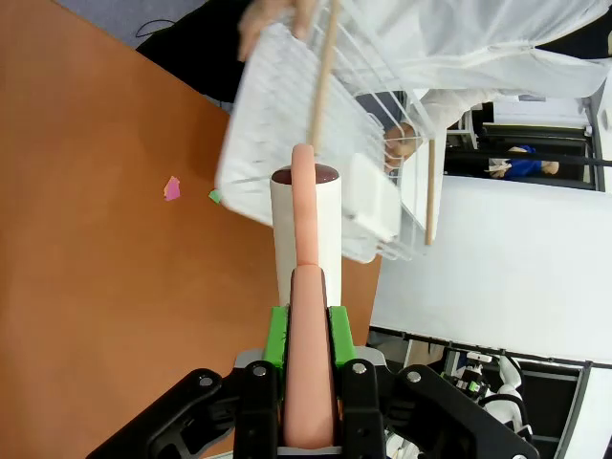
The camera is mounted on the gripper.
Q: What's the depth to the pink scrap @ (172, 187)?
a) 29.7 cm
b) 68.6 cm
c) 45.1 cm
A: c
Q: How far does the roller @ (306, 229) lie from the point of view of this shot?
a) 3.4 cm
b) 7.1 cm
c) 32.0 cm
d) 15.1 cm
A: d
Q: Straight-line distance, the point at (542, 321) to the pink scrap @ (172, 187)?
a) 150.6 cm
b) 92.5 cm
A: a
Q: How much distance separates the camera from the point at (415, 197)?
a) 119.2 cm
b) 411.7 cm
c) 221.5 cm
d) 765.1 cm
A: a
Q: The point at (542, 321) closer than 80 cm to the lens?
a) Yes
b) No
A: b
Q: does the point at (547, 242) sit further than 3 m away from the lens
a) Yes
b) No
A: b
